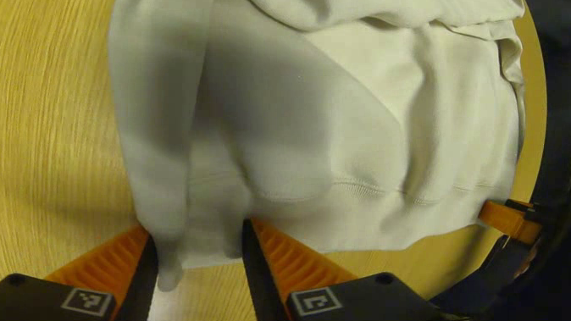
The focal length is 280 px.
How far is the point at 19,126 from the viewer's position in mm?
102

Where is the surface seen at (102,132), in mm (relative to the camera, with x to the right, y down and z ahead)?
(-101, -15, 126)

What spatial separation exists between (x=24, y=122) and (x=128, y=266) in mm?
118

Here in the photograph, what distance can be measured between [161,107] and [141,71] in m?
0.023

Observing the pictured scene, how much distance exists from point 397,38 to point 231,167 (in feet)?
0.502

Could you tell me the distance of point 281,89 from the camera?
0.446ft

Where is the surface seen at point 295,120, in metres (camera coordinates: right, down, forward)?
(0.006, -0.024, 0.144)

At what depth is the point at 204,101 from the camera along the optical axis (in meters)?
0.131

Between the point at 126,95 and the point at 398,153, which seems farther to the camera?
the point at 398,153

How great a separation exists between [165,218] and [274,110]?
88 mm

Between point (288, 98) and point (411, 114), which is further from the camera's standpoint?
point (411, 114)

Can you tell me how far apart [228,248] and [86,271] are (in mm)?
96

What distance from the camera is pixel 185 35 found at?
4.42 inches

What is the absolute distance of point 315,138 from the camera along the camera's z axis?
0.152m

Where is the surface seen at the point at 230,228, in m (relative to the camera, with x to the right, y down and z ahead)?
(-0.031, 0.047, 0.156)

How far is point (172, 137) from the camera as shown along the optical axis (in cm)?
12.6

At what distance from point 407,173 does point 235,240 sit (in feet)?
0.468

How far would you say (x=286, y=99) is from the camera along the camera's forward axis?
0.139m

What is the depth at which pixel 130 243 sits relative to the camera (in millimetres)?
113

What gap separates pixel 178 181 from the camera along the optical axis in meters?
0.133
